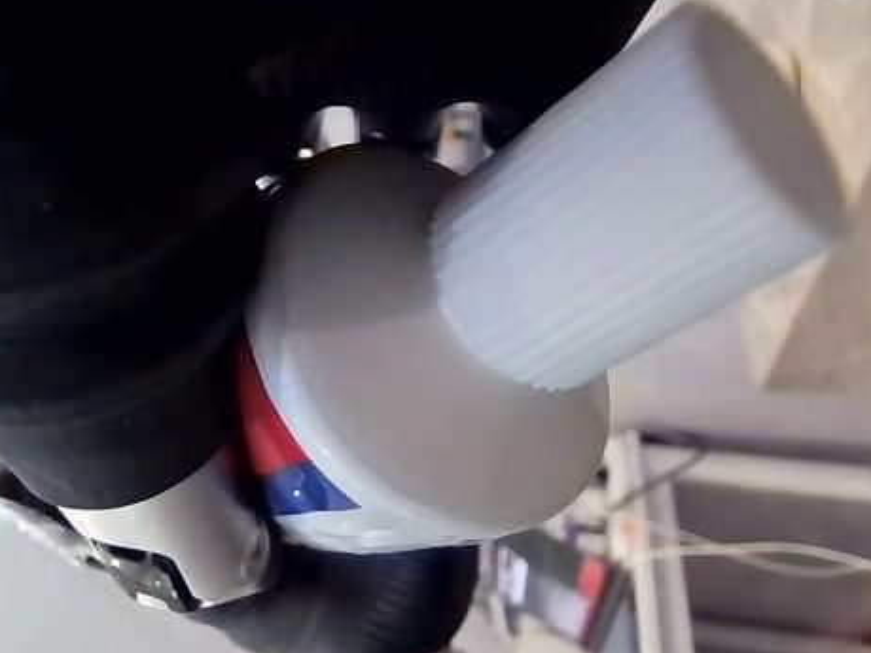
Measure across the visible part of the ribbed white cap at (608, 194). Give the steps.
Actual size ≈ 3.8 cm
Opposite edges: (547, 114), (701, 315)
Size in the image = √((701 - 547)² + (315 - 114)²) = 253 px
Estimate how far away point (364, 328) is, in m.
0.090
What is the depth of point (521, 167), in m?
0.087
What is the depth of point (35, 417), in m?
0.082
